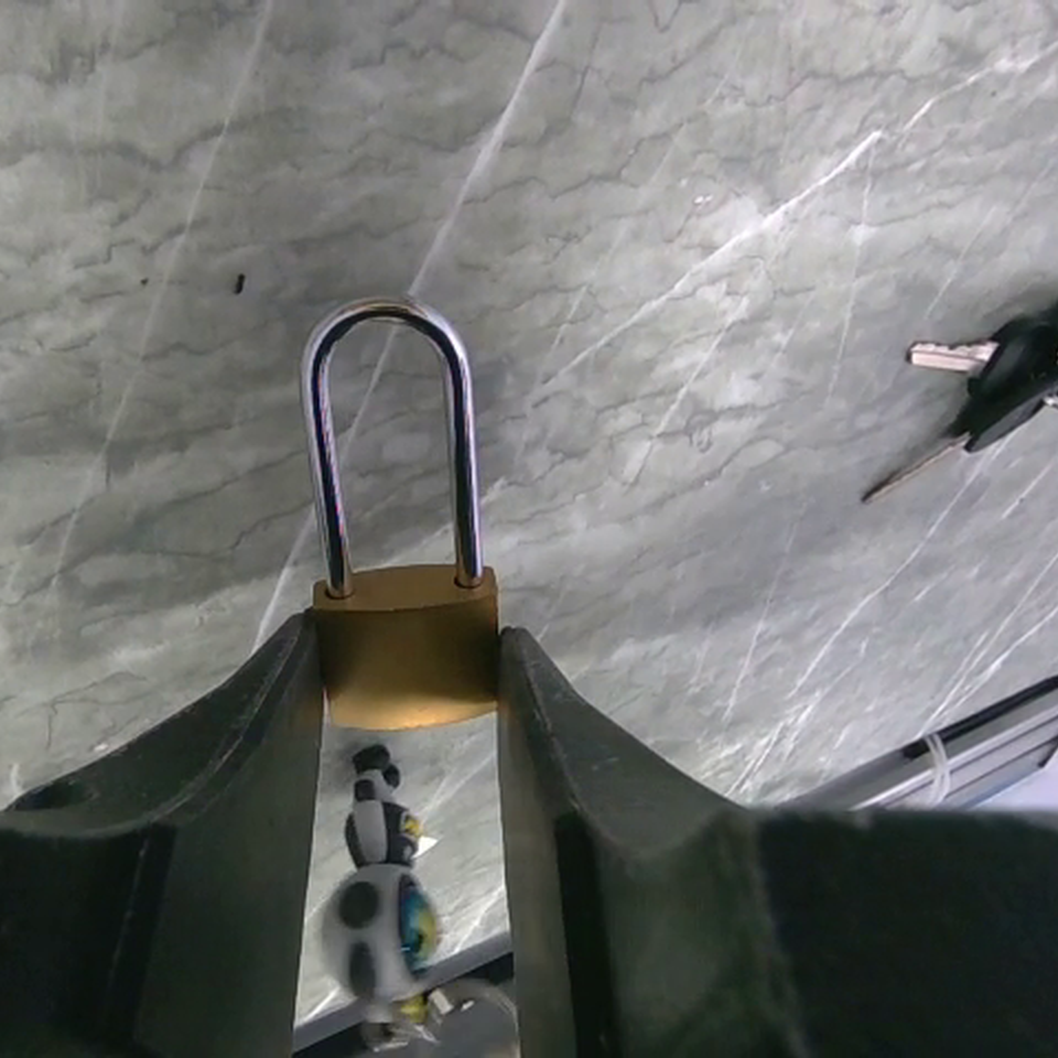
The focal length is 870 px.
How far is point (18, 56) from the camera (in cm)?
10.2
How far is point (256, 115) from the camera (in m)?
0.118
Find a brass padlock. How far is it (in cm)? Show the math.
Position in the image: (406, 633)
Endpoints: (318, 516), (476, 509)
Apparent size = √((476 − 318)² + (516 − 509)²) = 158 px
Physical size ≈ 2.4 cm
Distance = focal length × physical size / apparent size = 870 × 2.4 / 158 = 13.2 cm
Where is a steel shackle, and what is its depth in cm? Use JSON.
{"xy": [402, 309], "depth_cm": 11.7}
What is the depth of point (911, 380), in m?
0.236
